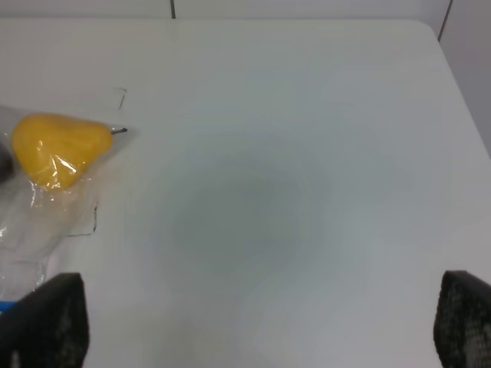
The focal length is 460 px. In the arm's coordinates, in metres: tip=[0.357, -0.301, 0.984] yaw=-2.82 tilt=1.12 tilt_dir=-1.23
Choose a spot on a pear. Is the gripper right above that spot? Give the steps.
Pear: pixel (57, 148)
Going straight down, the gripper lands: below the picture
Offset right in the picture ≈ -0.205 m
Offset up in the picture ≈ 0.297 m
Picture right, in the arm's axes = (cos(yaw), sin(yaw)) = (cos(-2.82), sin(-2.82)) = (-0.949, -0.316)
Picture up, in the arm's axes = (-sin(yaw), cos(yaw)) = (0.316, -0.949)
Move = offset right · picture right + offset up · picture up = -0.205 · (-0.949, -0.316) + 0.297 · (0.316, -0.949) = (0.288, -0.217) m
Goal = tip + move = (0.357, -0.301) + (0.288, -0.217) = (0.645, -0.518) m
Length of the move = √(0.288² + (-0.217)²) = 0.361 m
Lined up (within 0.02 m)? 0.361 ≥ 0.02, so no
